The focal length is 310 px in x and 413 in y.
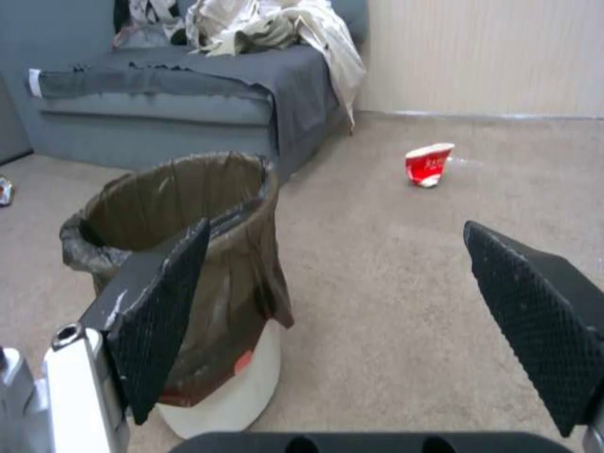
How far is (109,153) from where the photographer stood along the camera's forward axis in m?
1.279

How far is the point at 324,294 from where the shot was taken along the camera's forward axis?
0.631 metres

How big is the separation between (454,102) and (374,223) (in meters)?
0.833

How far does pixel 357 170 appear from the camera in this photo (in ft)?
3.447

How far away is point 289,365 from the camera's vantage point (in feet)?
1.677

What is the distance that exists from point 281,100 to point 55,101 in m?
1.057

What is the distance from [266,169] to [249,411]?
247 millimetres

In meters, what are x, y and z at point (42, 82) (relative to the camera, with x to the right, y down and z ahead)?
(-1.060, -0.462, 1.240)

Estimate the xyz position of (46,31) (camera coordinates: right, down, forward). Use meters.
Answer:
(-1.173, -0.697, 1.395)

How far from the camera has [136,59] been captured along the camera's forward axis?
1.160 metres

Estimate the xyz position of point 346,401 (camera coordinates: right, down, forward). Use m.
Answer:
(0.064, 0.184, 0.452)

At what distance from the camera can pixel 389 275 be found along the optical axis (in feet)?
2.143

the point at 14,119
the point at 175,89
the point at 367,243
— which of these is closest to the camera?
the point at 367,243

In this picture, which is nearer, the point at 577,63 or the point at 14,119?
the point at 577,63

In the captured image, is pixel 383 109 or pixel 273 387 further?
pixel 383 109

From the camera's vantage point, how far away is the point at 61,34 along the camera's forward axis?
1441mm

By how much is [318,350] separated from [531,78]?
127.3 cm

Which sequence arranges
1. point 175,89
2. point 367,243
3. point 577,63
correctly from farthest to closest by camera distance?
point 577,63 → point 175,89 → point 367,243

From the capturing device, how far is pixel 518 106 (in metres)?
1.266

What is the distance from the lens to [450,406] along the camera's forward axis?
17.00 inches

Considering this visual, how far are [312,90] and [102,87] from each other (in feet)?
2.509

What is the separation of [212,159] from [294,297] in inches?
10.63

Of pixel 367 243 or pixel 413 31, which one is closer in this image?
pixel 367 243
